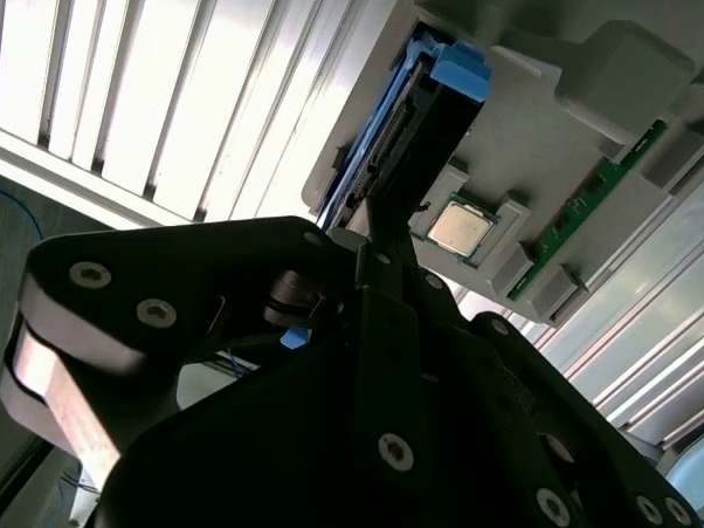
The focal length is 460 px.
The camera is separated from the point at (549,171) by 28.9cm.
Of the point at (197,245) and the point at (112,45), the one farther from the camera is the point at (112,45).
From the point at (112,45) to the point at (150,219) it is 12.1cm.
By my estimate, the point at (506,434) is 7.5cm from the camera.
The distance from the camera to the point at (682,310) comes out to 33.7cm.
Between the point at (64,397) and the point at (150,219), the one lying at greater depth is the point at (150,219).
